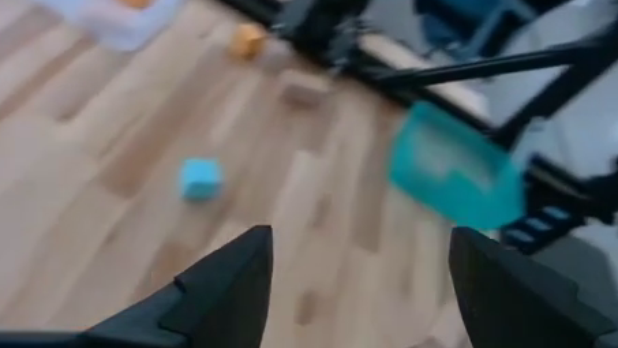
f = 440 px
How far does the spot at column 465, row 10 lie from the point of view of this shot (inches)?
79.0 inches

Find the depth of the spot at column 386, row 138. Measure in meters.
0.662 meters

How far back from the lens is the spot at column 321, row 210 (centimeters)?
52.1 centimeters

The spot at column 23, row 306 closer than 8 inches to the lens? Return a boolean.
false

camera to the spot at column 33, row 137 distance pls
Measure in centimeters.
42.1 centimeters

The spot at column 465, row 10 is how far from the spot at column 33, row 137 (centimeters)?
200.4 centimeters

